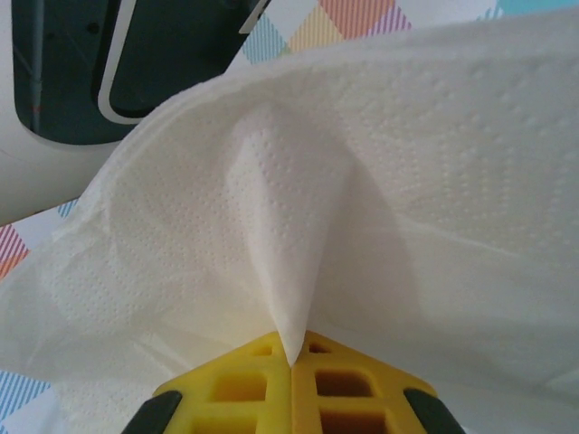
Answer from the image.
How far into the scene is the spot at (x=287, y=186), counting from the camera? Measure in cm. A rough figure will do. Digits only. -> 6
Give me the range from the camera to the spot at (x=180, y=414). Measure in cm. A rough figure will do. Digits only. -> 6
which one is more distant the spot at (x=469, y=142) or the spot at (x=326, y=346) -> spot at (x=326, y=346)
What's the distance from my viewpoint to the spot at (x=496, y=92)? Measure in cm. A rough figure will do. Digits only. -> 5
From this vantage point, how far off is the spot at (x=403, y=162)? Measure in cm. A rough figure will do. Digits only. -> 6
Please report the distance between the lens and the spot at (x=429, y=393). Measure in cm. A rough figure will do. Digits only. -> 6
In three-dimensional space, how far apart are the spot at (x=180, y=414) and the spot at (x=496, y=92)? Measure in cm. A rough figure will do. Digits only. -> 7
